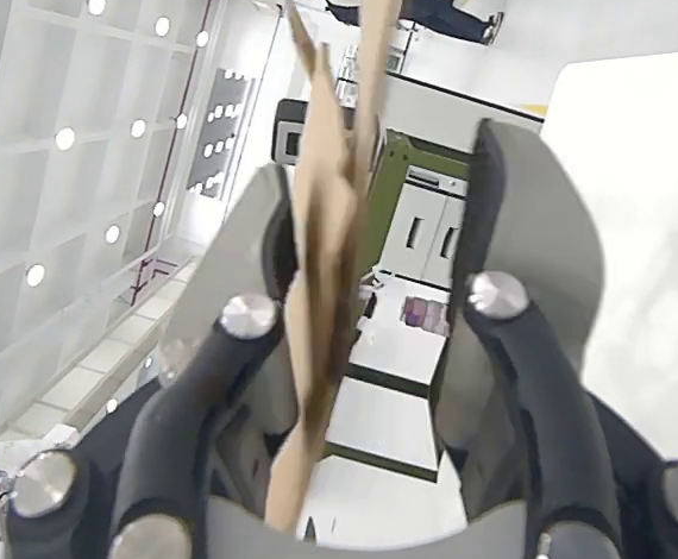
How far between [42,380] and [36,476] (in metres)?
7.24

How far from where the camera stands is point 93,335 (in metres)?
6.95

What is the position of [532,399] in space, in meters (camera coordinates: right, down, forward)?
(0.024, 0.015, 0.073)

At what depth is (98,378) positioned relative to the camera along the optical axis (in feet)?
21.61

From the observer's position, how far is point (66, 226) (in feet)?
21.11

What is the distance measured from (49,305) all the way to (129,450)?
7.26 meters

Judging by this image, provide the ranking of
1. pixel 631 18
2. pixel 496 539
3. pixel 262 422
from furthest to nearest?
pixel 631 18 → pixel 262 422 → pixel 496 539

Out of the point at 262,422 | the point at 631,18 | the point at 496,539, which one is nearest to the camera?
the point at 496,539

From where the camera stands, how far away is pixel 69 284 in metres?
6.77

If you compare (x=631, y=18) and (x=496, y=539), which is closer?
(x=496, y=539)

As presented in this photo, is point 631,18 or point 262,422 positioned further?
point 631,18

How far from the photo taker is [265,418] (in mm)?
86

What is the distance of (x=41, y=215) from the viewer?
6.02 metres

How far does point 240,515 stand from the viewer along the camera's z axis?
69mm

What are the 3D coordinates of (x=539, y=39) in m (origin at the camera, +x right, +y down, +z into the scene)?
(0.957, -1.145, 2.488)

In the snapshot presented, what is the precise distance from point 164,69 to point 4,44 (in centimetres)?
210.8

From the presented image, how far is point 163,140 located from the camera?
7.23m

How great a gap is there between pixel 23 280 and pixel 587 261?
687.4 centimetres

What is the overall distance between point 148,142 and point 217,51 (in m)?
1.42

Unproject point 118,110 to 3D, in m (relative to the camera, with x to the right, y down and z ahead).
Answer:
(-2.559, -1.941, 6.434)

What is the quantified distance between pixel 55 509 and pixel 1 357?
6.89 metres

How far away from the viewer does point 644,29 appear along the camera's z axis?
1553mm
